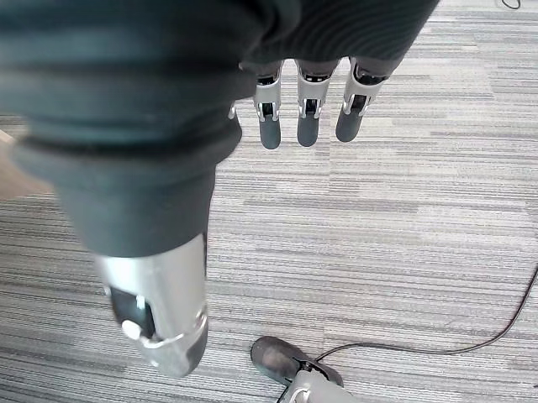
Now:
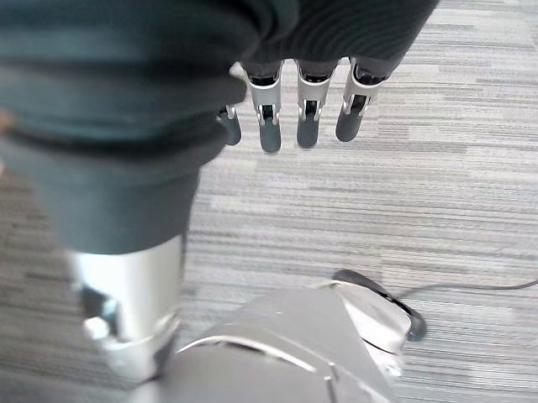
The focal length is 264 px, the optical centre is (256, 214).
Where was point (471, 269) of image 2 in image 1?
[417, 346]
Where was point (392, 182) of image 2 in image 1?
[340, 244]
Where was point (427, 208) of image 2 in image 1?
[374, 274]
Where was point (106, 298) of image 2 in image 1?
on the gripper
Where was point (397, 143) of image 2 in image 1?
[346, 201]
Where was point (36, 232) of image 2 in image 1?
out of view
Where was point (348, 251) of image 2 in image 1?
[290, 323]
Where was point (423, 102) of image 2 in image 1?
[374, 157]
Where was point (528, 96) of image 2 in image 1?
[485, 149]
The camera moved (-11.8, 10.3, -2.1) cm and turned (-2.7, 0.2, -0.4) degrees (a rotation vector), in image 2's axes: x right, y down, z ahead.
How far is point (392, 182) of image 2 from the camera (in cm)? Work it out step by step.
Same point in image 1: (340, 244)
Lens distortion: small
Without the rotation = (340, 244) rotated by (2.7, -0.2, 0.4) degrees = (338, 232)
Shift in x = 338 - 392 = -54 px
Pixels from centre = 338 - 256 = 82 px
Depth = (focal length * move right - pixels from centre * move ahead) / shift = (264 * (-11.8) - 82 * (-2.1)) / (-54) = (-3115.2 - (-172.2)) / (-54) = -2943 / (-54) = 54.5 cm
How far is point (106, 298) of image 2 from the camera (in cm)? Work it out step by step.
Same point in image 1: it moves with the camera, so can't triangulate
Depth ~ 6.8 cm
